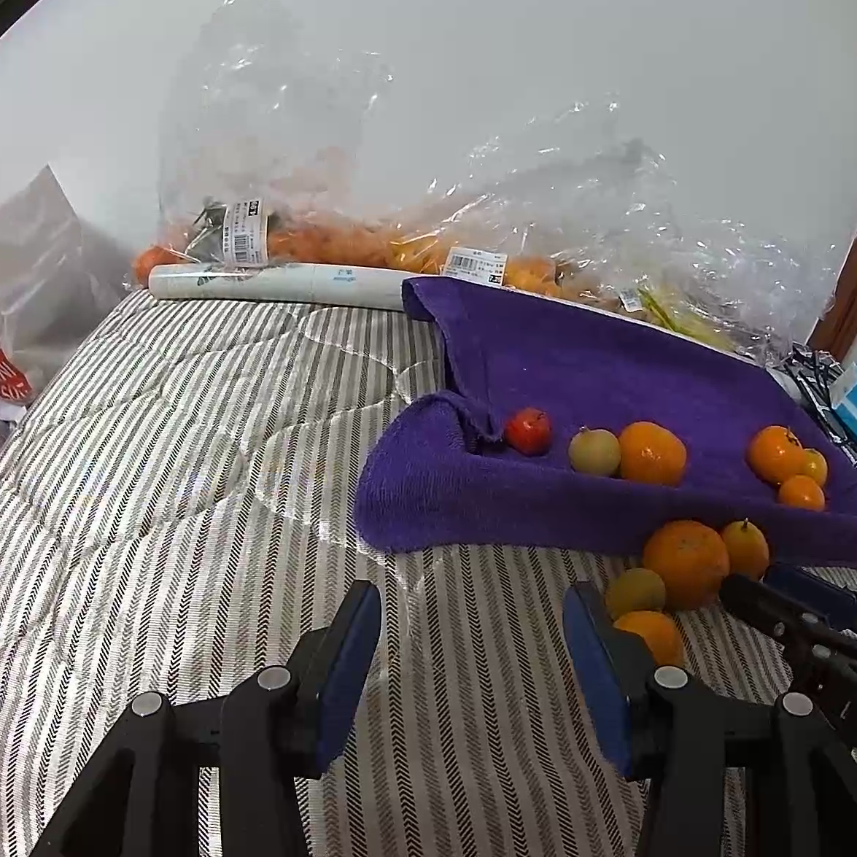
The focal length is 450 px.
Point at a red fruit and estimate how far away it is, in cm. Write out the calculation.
Pixel: (529, 429)
Opposite edges: (510, 418), (550, 444)
Span in the image = √((550 - 510)² + (444 - 418)²) = 48 px
True span ≈ 2.5 cm
Depth = focal length × true span / span in the image = 450 × 2.5 / 48 = 23.4 cm
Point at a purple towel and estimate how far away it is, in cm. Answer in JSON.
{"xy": [440, 479], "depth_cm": 17.1}
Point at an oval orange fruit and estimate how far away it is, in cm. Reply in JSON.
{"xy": [683, 551], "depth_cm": 17.3}
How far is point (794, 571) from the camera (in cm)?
17.5
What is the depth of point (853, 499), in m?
0.258
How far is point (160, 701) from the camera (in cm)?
6.2
